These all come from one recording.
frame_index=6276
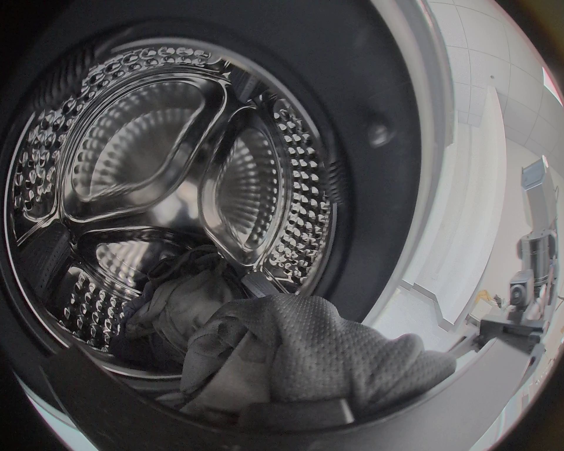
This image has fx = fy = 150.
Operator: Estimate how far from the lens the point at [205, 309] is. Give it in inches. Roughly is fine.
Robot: 6
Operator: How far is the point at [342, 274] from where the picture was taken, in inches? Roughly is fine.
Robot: 6
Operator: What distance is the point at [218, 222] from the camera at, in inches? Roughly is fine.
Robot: 11
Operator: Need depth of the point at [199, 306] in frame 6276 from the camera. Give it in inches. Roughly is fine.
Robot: 6
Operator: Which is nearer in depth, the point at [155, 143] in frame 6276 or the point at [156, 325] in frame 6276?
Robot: point at [156, 325] in frame 6276
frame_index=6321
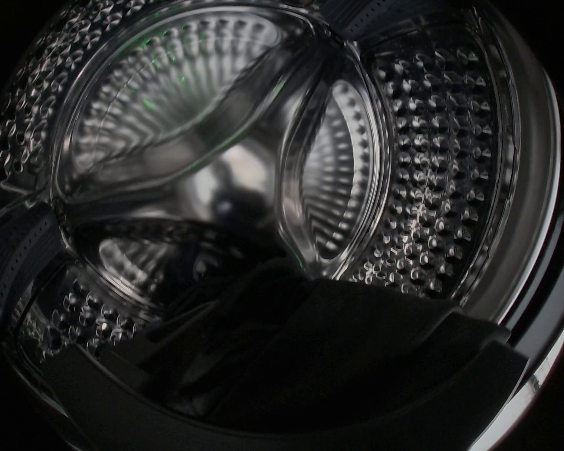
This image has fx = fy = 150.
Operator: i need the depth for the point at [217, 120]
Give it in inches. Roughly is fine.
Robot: 4
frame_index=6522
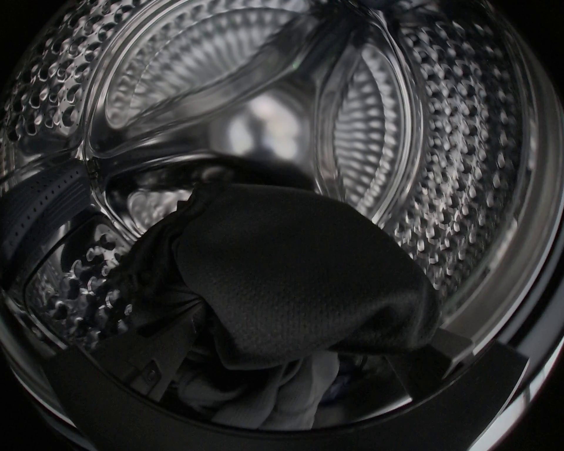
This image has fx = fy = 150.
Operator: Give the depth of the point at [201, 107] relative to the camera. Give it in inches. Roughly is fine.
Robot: 4
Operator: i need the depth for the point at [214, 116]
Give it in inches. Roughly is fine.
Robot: 4
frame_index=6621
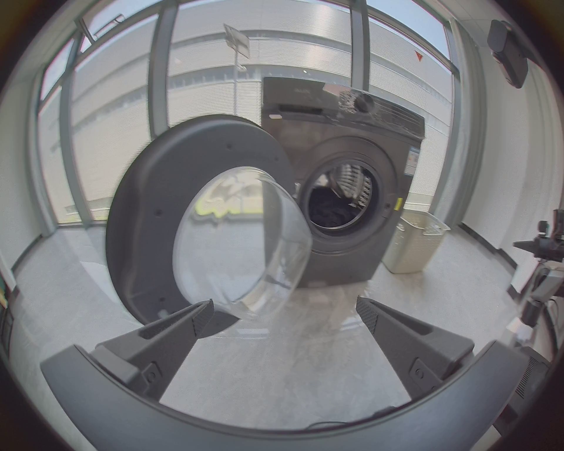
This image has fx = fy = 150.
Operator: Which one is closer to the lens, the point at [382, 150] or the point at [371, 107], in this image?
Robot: point at [371, 107]
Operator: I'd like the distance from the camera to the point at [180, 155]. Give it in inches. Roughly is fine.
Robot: 6
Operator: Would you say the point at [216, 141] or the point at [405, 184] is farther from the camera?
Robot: point at [405, 184]
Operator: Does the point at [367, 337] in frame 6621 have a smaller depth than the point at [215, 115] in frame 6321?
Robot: no
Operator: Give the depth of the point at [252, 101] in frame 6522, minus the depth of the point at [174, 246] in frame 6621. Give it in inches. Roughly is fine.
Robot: -2
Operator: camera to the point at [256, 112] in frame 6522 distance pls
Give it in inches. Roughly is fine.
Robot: 5
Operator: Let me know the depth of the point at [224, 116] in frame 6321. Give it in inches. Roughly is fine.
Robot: 4
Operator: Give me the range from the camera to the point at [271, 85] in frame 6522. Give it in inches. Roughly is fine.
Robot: 4
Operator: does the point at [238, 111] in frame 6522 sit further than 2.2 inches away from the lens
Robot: yes
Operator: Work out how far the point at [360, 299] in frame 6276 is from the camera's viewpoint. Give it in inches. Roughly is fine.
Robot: 5
